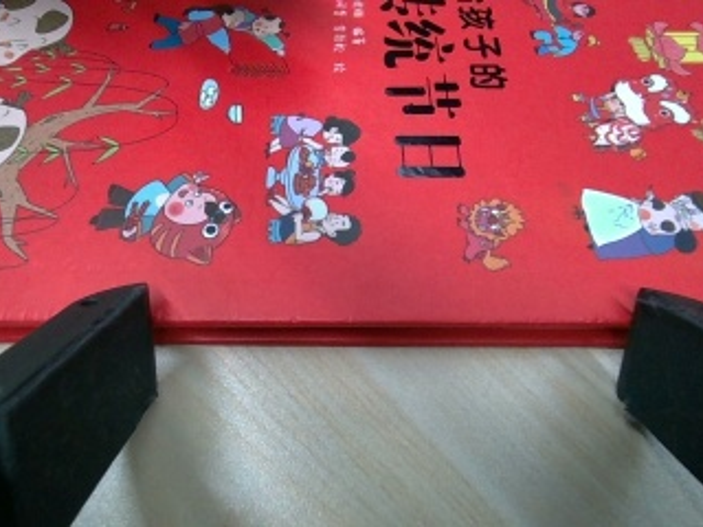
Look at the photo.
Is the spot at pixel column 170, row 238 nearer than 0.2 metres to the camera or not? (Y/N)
Y
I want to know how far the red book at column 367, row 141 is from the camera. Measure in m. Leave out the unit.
0.100
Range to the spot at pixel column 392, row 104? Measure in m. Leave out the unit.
0.104
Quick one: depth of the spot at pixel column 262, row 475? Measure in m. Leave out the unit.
0.087
